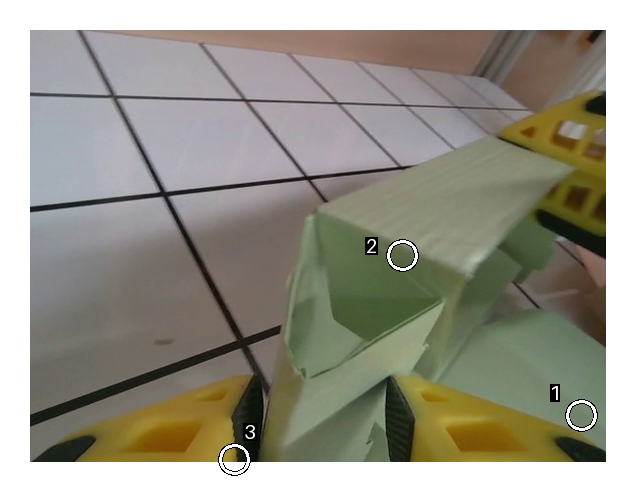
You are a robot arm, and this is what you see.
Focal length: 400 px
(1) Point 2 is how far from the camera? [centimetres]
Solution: 8.2 cm
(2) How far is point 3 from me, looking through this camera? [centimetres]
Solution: 7.1 cm
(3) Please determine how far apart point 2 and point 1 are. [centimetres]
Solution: 20.2 cm
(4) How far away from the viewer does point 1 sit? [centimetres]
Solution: 21.4 cm
